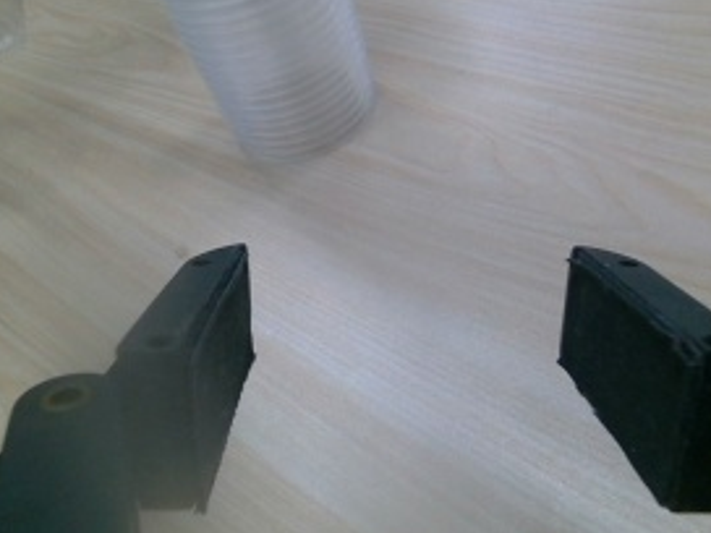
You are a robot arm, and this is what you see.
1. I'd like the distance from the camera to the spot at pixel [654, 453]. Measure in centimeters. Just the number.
7.7
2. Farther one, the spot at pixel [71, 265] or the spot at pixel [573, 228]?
spot at pixel [71, 265]
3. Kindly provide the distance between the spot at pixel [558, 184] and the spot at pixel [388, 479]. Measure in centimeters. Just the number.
11.8
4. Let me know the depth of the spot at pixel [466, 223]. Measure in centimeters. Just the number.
20.4
